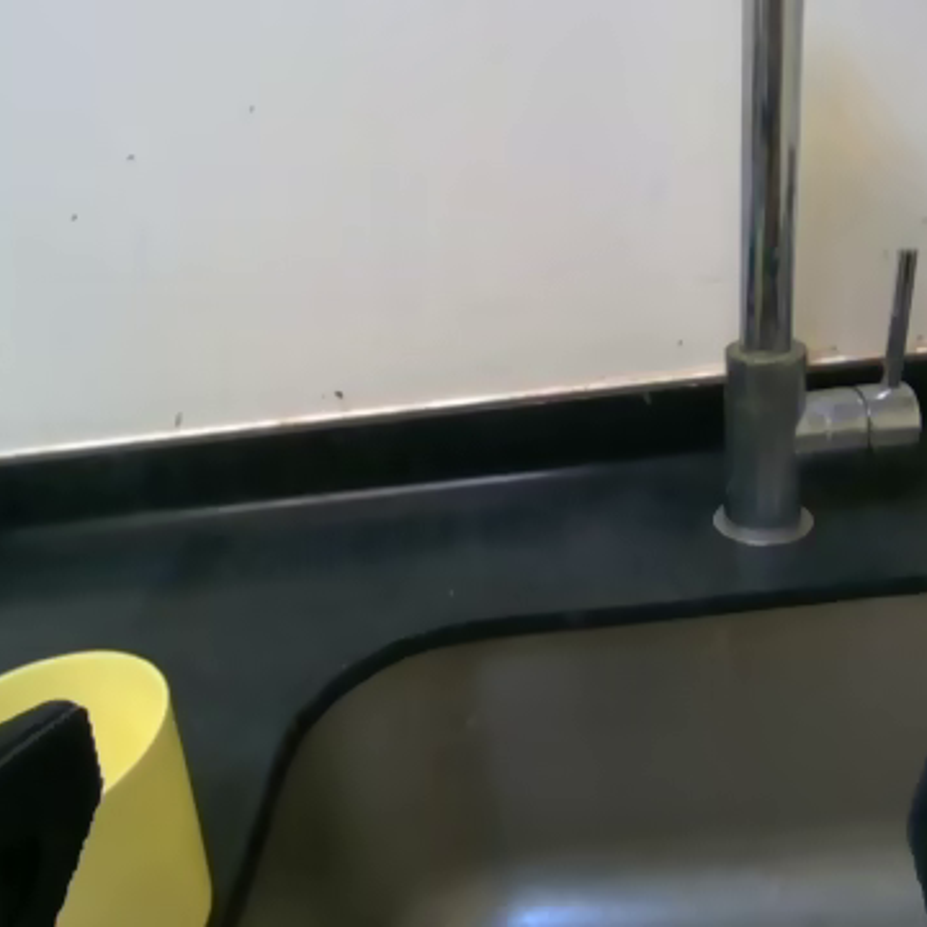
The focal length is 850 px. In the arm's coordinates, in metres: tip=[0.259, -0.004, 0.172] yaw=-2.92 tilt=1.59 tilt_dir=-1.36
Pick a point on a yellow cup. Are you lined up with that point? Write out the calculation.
Yellow cup: at (148, 830)
Going straight down, the gripper lands: below the picture
Error right in the picture: about -0.111 m
Error up in the picture: about 0.081 m
Picture right, in the arm's axes = (cos(yaw), sin(yaw)) = (cos(-2.92), sin(-2.92)) = (-0.976, -0.220)
Picture up, in the arm's axes = (-sin(yaw), cos(yaw)) = (0.220, -0.976)
Move = error right * picture right + error up * picture up = -0.111 * (-0.976, -0.220) + 0.081 * (0.220, -0.976) = (0.126, -0.055) m
New position = tip + move = (0.259, -0.004) + (0.126, -0.055) = (0.385, -0.059) m
Length of the move = sqrt(0.126^2 + (-0.055)^2) = 0.137 m
Lined up (within 0.02 m)? 0.137 >= 0.02, so no
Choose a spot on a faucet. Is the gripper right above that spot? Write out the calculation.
Faucet: at (766, 258)
Going straight down, the gripper lands: below the picture
Error right in the picture: about 0.104 m
Error up in the picture: about 0.288 m
Picture right, in the arm's axes = (cos(yaw), sin(yaw)) = (cos(-2.92), sin(-2.92)) = (-0.976, -0.220)
Picture up, in the arm's axes = (-sin(yaw), cos(yaw)) = (0.220, -0.976)
Move = error right * picture right + error up * picture up = 0.104 * (-0.976, -0.220) + 0.288 * (0.220, -0.976) = (-0.038, -0.304) m
New position = tip + move = (0.259, -0.004) + (-0.038, -0.304) = (0.221, -0.308) m
Length of the move = sqrt((-0.038)^2 + (-0.304)^2) = 0.306 m
Lined up (within 0.02 m)? 0.306 >= 0.02, so no
